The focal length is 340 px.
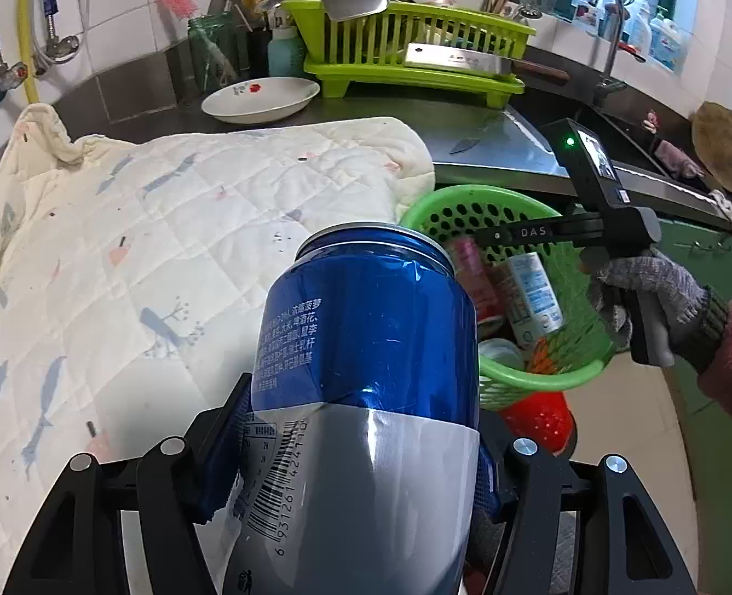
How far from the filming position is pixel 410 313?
74mm

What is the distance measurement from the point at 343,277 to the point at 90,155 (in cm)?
53.3

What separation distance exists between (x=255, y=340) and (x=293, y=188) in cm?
16.4

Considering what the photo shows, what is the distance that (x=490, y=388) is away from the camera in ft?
0.972

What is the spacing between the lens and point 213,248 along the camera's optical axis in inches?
10.04

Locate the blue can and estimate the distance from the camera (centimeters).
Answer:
(363, 377), 6.6 centimeters

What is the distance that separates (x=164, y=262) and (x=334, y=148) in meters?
0.221

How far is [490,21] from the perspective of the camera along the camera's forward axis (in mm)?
370

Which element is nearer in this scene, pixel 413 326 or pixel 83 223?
pixel 413 326

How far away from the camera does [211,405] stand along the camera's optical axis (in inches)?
7.07

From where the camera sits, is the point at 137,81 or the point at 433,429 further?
the point at 137,81

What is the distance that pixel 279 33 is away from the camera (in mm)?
457

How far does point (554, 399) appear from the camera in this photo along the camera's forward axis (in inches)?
19.57

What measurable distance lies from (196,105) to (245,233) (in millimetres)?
425

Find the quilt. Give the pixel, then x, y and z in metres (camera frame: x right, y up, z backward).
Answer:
(128, 246), at (-0.218, 0.047, -0.253)

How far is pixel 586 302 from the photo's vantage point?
1.168 feet

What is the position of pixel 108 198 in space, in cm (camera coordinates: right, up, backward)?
(-29.9, 11.6, -29.8)

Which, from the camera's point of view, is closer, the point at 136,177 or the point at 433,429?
the point at 433,429

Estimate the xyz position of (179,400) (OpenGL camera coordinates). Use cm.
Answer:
(-11.4, -6.4, -17.9)
